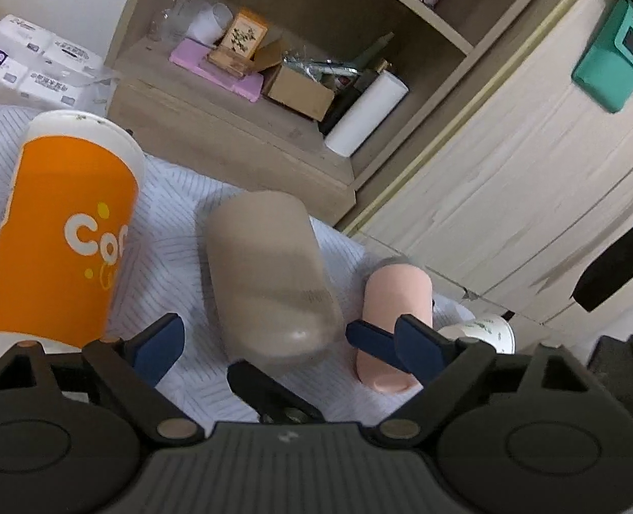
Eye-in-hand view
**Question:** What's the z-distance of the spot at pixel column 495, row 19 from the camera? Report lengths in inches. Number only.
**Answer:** 17.1

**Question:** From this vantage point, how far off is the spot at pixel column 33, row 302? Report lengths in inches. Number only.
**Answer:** 4.8

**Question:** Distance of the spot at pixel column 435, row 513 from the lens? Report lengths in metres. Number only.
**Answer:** 0.043

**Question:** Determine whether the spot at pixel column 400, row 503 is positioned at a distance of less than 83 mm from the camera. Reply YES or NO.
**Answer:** YES

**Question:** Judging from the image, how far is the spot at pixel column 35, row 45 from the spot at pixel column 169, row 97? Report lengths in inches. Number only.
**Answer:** 15.1

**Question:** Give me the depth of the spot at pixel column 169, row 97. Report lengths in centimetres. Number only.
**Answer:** 49.7

